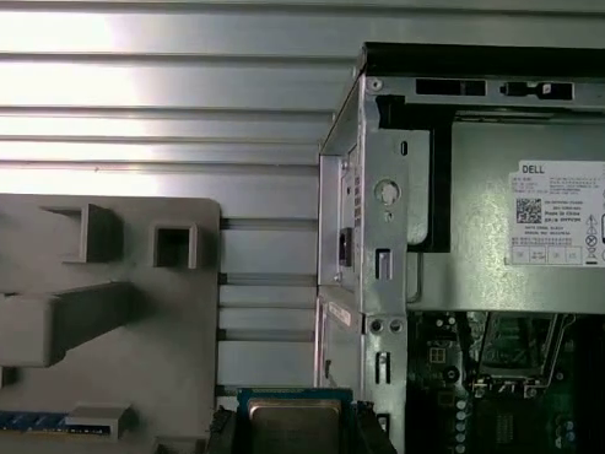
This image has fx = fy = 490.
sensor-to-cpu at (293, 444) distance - 0.148 m
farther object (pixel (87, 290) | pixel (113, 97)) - pixel (113, 97)
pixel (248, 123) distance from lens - 0.354 m
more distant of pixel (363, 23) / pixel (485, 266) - pixel (363, 23)
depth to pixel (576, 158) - 0.202 m
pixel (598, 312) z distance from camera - 0.200 m
